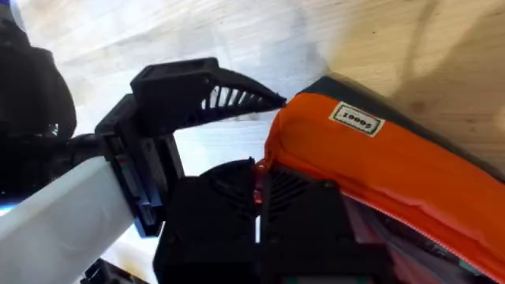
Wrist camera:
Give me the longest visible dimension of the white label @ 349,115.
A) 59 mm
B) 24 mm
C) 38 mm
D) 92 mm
C
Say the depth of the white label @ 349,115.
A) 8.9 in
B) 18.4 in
A
